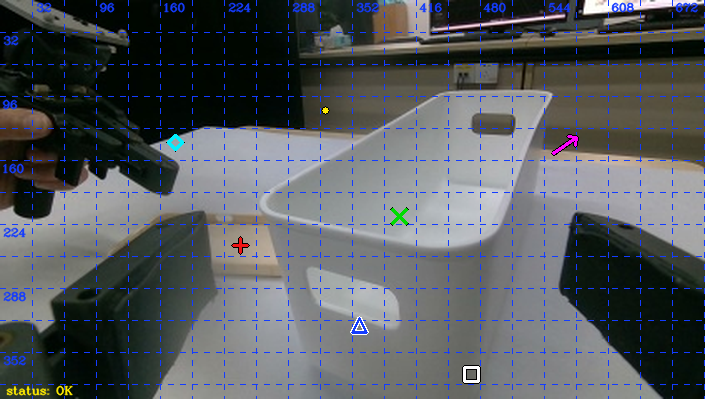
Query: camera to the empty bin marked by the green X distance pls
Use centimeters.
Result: 30.1 cm.
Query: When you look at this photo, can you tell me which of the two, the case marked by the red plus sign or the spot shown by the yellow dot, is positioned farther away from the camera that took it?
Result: The spot shown by the yellow dot.
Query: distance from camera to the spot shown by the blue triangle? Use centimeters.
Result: 15.0 cm.
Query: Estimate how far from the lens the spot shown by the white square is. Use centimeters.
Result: 14.6 cm.
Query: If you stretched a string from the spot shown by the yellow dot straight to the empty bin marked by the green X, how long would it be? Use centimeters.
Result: 165.1 cm.
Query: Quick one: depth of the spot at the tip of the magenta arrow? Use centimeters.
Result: 136.5 cm.
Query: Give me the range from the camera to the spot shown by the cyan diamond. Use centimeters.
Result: 66.3 cm.
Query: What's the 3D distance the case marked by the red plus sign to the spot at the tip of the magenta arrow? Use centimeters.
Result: 144.6 cm.
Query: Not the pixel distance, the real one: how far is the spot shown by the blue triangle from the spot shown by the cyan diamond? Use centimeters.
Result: 62.9 cm.
